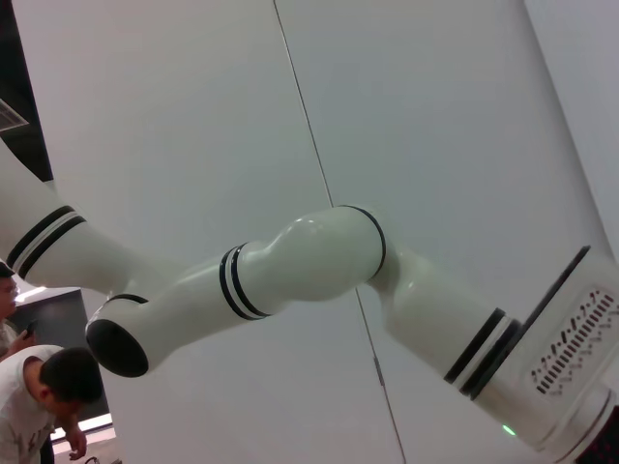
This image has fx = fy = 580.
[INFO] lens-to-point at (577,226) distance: 91.9 cm
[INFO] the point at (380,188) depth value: 91.9 cm
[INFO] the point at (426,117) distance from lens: 93.5 cm
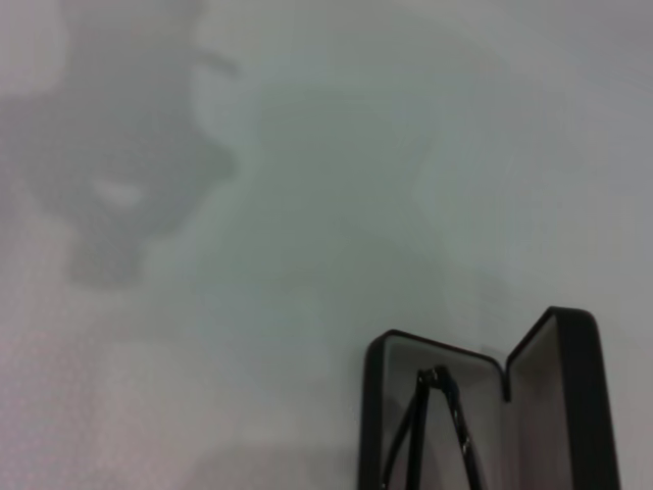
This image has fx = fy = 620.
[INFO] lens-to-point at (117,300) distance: 22.9 cm
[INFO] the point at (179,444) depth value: 21.4 cm
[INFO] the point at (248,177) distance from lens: 27.2 cm
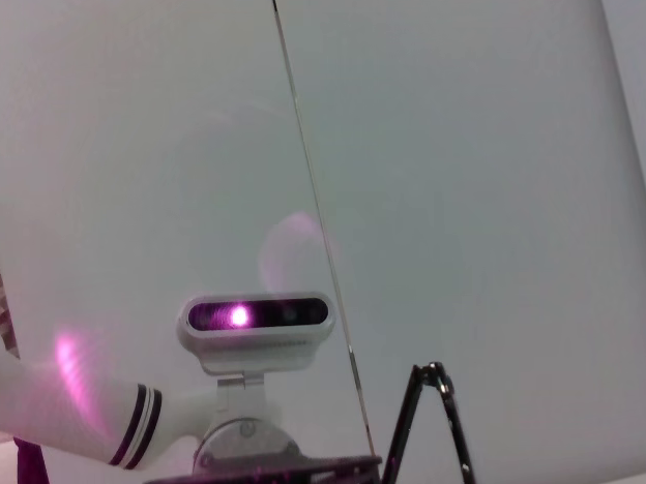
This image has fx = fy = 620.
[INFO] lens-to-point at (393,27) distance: 78.1 cm
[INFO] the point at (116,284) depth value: 77.1 cm
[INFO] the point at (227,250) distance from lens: 77.4 cm
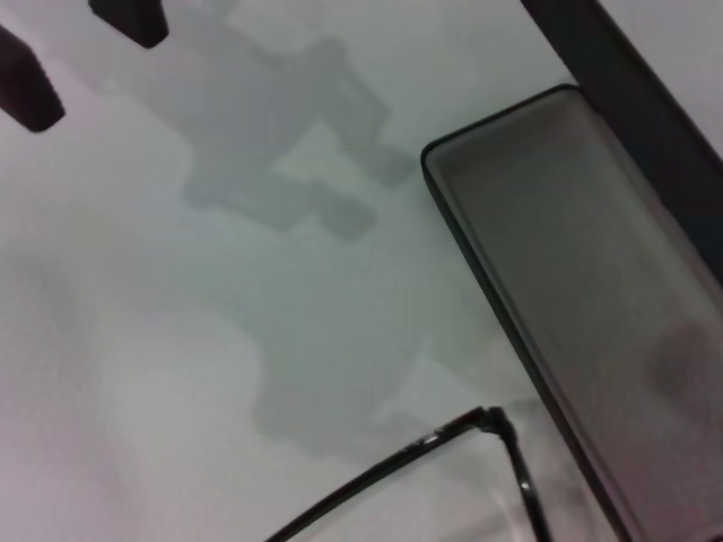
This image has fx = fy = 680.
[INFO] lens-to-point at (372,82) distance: 29.2 cm
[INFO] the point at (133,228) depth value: 28.8 cm
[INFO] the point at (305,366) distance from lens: 25.4 cm
